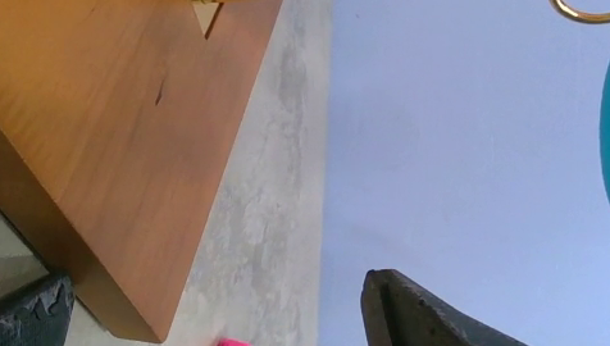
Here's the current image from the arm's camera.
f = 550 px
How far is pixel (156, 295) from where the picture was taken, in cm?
16.5 centimeters

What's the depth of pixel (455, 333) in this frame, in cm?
10.2 centimeters

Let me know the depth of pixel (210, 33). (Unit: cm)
20.1 centimeters

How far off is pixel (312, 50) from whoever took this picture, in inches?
18.4 inches

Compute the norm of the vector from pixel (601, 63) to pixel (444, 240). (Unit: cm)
21.8 centimeters

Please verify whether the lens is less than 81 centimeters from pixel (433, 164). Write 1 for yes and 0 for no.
1

